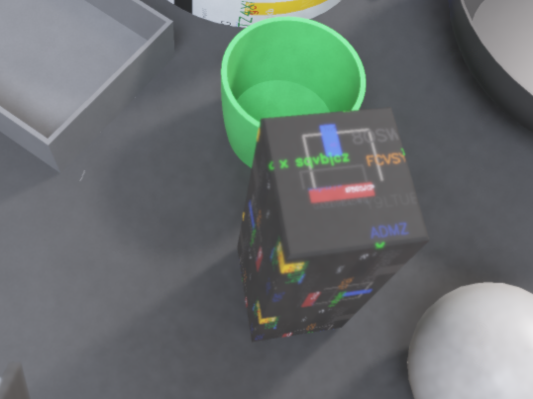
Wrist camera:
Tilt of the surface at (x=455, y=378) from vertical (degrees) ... 40
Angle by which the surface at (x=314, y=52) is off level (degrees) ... 86
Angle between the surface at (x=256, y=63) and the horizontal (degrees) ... 84
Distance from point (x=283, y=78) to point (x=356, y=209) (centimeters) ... 14.0
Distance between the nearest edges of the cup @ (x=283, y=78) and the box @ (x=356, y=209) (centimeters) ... 2.4
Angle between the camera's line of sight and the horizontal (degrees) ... 66
